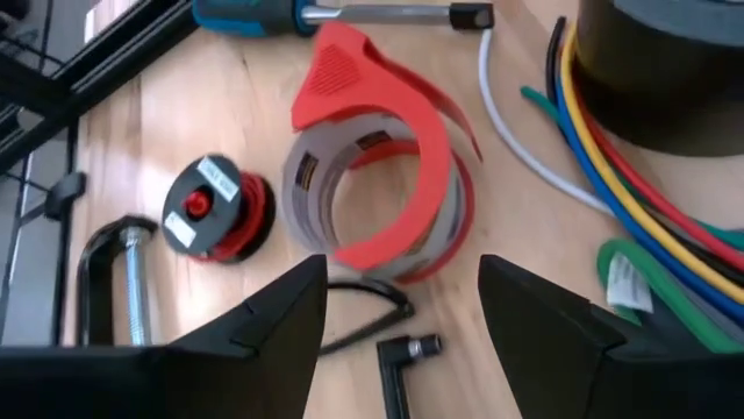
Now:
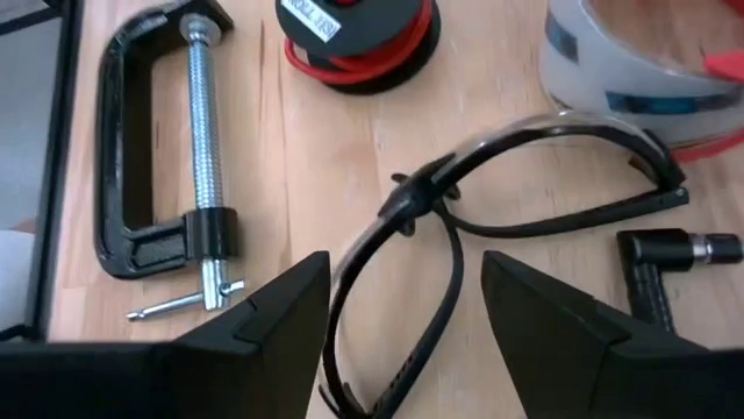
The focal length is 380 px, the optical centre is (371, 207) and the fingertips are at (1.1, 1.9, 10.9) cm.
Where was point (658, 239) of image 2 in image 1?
[393, 346]
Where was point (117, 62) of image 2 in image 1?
[85, 269]
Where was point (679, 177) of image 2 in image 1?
[404, 298]
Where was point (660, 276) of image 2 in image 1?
[399, 372]
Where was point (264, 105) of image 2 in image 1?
[179, 278]
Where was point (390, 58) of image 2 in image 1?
[238, 240]
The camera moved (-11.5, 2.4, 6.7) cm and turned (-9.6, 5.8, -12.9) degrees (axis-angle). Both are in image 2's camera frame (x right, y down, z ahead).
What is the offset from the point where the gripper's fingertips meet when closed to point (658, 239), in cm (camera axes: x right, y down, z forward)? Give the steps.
Match in image 1: (393, 346)
Lens distortion: small
Corrected for the turn = (393, 346) rotated by (9.6, -5.8, 12.9) degrees = (331, 275)
Shift in x = 331 - 658 = -327 px
Pixels from centre = 331 - 371 = -40 px
Depth = (focal length · move right - pixels from centre · move ahead) / shift = (380 · (-11.5) - (-40) · 6.7) / (-327) = (-4370 - (-268)) / (-327) = -4102 / (-327) = 12.5 cm
Right of the camera ≈ 9.6 cm
Down from the camera ≈ 1.0 cm
From the fingertips = (right, down, depth) - fingertips = (9.6, 1.0, 12.5) - (1.1, 1.9, 10.9) = (8.5, -0.9, 1.6) cm
If I closed now, would that point be between the fingertips? no
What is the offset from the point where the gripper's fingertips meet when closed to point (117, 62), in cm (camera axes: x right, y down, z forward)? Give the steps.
Match in image 1: (85, 269)
Lens distortion: small
Corrected for the turn = (85, 269) rotated by (9.6, -5.8, 12.9) degrees = (19, 132)
Shift in x = 19 - 117 = -98 px
Pixels from centre = 19 - 371 = -352 px
Depth = (focal length · move right - pixels from centre · move ahead) / shift = (380 · (-11.5) - (-352) · 6.7) / (-98) = (-4370 - (-2358.4)) / (-98) = -2011.6 / (-98) = 20.5 cm
Right of the camera ≈ -13.8 cm
Down from the camera ≈ -8.0 cm
From the fingertips = (right, down, depth) - fingertips = (-13.8, -8.0, 20.5) - (1.1, 1.9, 10.9) = (-14.9, -9.9, 9.6) cm
If I closed now, would that point be between the fingertips? no
